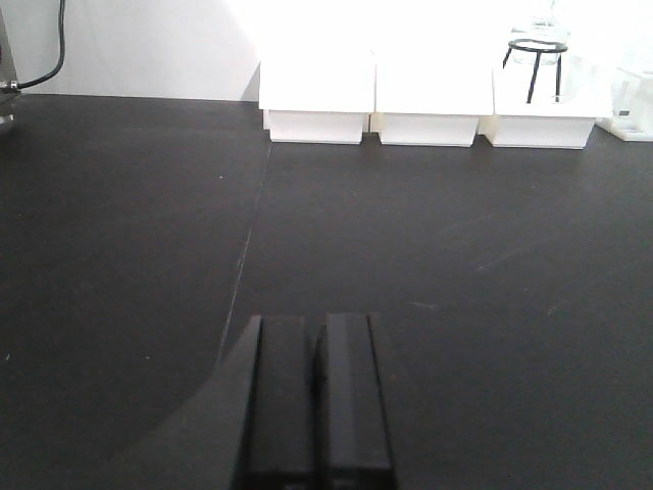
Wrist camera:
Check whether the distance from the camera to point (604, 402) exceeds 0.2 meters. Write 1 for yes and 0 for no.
1
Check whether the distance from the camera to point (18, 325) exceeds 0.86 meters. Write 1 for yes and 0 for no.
0
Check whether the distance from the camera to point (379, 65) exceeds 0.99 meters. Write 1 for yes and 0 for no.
0
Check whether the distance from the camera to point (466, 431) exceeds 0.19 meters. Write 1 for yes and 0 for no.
1
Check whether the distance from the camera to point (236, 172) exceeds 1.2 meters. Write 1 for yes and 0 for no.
0
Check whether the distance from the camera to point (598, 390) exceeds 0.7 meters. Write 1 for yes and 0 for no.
0
